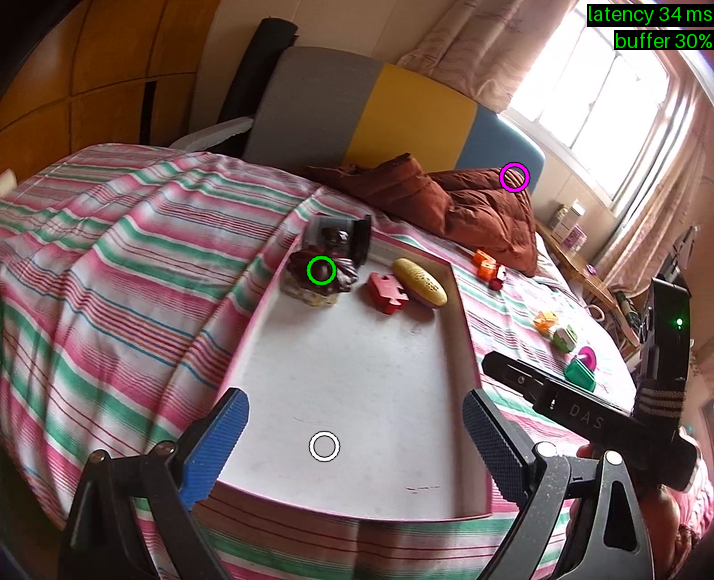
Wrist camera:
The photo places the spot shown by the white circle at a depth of 0.17 m.
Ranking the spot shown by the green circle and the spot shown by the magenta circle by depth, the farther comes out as the spot shown by the magenta circle.
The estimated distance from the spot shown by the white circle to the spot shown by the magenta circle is 0.81 m.
